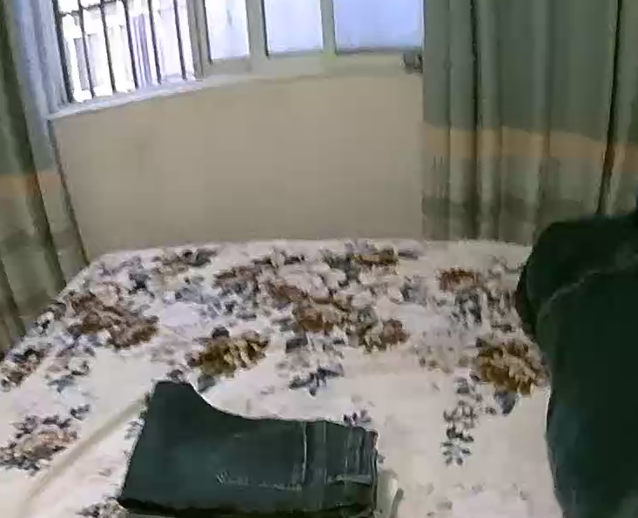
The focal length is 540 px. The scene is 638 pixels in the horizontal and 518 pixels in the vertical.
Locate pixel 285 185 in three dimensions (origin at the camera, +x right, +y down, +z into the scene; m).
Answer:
(-0.108, -0.247, 1.751)

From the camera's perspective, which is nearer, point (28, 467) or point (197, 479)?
point (197, 479)

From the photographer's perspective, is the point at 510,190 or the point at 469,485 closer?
the point at 469,485

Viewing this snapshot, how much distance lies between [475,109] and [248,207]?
31.55 inches

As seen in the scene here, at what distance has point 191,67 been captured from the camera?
1.83 meters

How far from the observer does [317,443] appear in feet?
2.10

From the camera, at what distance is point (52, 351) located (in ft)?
3.92

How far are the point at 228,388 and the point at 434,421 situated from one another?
0.40 m

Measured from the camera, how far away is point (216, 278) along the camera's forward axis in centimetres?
143.3

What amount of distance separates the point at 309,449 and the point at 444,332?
0.57 metres

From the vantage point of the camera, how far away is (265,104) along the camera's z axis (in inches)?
65.05

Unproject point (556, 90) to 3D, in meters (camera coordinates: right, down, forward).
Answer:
(0.697, -0.549, 1.454)

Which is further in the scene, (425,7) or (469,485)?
(425,7)

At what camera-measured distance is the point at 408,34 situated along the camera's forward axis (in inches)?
65.79

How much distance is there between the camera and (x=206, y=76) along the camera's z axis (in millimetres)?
1788

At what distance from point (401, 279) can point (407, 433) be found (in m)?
0.53

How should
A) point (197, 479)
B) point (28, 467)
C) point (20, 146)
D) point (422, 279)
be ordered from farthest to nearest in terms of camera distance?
point (20, 146), point (422, 279), point (28, 467), point (197, 479)

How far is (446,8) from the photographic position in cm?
139.9

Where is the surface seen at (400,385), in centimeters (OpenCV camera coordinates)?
(15.5, 23.6, 97.6)

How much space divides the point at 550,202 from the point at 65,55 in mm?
1860

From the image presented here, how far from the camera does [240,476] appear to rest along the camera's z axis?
0.60 metres

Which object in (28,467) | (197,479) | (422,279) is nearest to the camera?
(197,479)

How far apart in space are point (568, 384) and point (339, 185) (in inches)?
44.41
